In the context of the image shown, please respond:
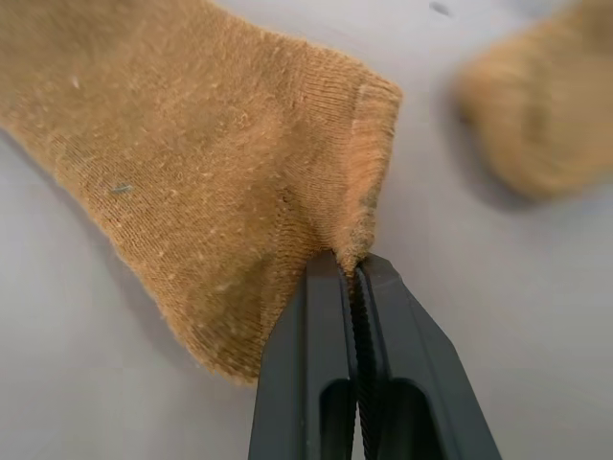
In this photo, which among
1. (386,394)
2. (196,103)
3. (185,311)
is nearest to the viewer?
(386,394)

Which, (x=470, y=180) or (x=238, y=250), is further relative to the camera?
(x=470, y=180)

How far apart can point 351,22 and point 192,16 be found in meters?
0.060

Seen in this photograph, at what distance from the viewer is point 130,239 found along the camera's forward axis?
9.8 centimetres

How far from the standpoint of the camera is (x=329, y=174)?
0.097 m

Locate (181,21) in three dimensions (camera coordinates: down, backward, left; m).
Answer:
(-0.071, -0.125, 0.043)

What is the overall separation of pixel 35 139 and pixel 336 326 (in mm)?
109

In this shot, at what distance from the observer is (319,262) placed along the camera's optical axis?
0.270 ft

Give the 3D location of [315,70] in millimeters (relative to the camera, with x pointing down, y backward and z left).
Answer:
(-46, -106, -2)

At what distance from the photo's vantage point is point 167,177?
0.105 meters

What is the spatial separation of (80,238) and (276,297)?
0.210 feet

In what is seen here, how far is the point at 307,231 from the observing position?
9.7cm

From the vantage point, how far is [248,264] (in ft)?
0.312

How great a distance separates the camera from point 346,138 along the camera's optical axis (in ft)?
0.326

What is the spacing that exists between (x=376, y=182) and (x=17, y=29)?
0.422 feet

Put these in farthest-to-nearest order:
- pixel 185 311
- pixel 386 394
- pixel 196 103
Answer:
1. pixel 196 103
2. pixel 185 311
3. pixel 386 394

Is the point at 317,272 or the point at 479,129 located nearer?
the point at 317,272

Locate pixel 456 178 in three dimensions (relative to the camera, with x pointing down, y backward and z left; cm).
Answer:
(-1.8, -12.2, -4.8)

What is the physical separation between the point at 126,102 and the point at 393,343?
108 millimetres

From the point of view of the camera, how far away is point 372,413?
0.067m

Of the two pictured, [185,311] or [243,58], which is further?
[243,58]

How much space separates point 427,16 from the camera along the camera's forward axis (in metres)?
0.166
